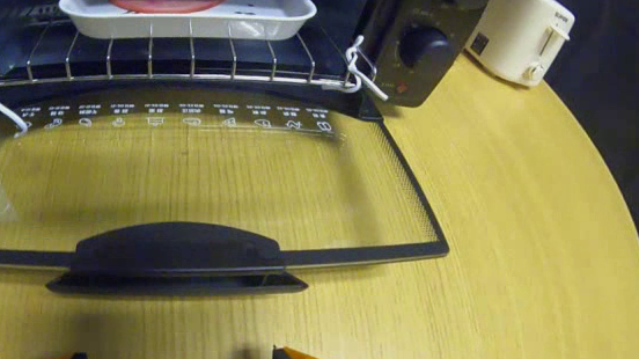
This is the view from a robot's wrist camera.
Depth comparison between point column 255, row 44 and the handle at column 175, row 254: which is farther?
Point column 255, row 44.
Need depth of point column 15, row 283 from the camera. Use cm.
Around 13.6 cm.
Which is closer to where the photo was taken from, point column 125, row 288 or point column 314, row 123?
Point column 125, row 288.
What's the straight distance from the handle at column 175, row 254 over to point column 314, row 123 in cm?
Around 16.1 cm.
For this image, determine the depth of point column 286, row 107. Use cm.
Around 27.1 cm.
How much distance separates the camera from point column 174, row 254 in cm?
Around 14.5 cm.
Estimate the distance between the camera and point column 132, row 121. Use cm.
Around 22.3 cm.
Between point column 286, row 107 and point column 132, row 121, what's the distance in cm?
Around 10.9 cm.
